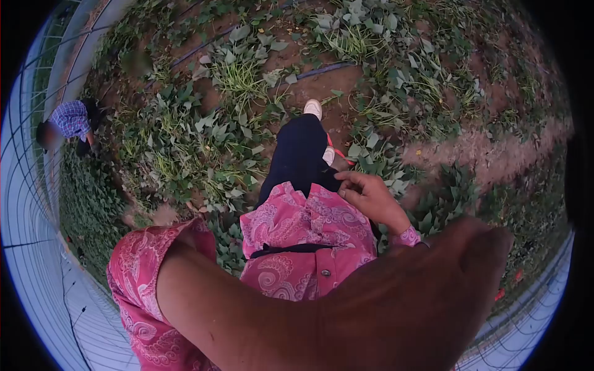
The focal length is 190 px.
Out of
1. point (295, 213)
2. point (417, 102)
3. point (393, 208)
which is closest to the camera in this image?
point (393, 208)

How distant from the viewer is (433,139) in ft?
2.697

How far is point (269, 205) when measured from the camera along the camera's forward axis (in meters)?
0.441

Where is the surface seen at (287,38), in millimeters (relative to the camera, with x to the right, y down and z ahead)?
(-13, -769, 790)

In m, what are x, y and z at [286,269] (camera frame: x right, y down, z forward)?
(-0.005, 0.117, 0.243)

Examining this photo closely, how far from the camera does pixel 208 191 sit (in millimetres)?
1280

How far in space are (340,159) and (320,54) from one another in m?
0.600

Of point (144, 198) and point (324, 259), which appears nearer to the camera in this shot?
point (324, 259)

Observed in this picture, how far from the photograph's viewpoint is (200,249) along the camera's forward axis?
16.8 cm

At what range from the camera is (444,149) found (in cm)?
89.1

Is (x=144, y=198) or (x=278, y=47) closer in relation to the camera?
(x=278, y=47)

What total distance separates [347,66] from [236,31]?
23.72 inches

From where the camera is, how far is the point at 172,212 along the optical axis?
1.485m

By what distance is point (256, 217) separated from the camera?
1.480ft

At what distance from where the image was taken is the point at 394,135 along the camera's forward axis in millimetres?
921

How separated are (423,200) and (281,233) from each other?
103.1 centimetres

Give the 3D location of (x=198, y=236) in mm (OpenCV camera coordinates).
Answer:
(-91, 52, 168)

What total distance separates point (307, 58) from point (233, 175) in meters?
0.775

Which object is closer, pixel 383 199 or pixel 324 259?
pixel 324 259

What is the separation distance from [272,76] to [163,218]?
1.613 m

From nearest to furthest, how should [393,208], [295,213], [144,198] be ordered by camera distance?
[393,208] < [295,213] < [144,198]

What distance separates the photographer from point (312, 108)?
0.850 meters

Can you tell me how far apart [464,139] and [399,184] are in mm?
617
